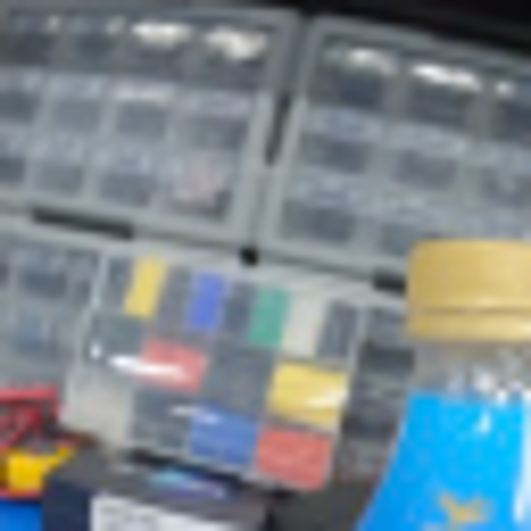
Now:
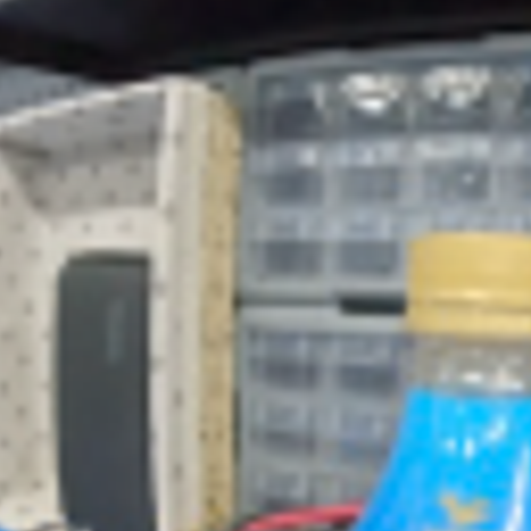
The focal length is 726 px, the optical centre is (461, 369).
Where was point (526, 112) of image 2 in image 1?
[210, 68]
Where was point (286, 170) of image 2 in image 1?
[12, 91]
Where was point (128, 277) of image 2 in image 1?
out of view
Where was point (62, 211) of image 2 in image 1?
out of view
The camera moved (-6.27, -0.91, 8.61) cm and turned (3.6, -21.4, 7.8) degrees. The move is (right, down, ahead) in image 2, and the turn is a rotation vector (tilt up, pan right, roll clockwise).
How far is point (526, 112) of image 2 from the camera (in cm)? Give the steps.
In image 1: (210, 68)
Lens distortion: too large to triangulate
Depth by eye: about 45.3 cm
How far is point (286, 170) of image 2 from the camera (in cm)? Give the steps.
In image 1: (12, 91)
Lens distortion: too large to triangulate
Depth by eye: about 51.0 cm
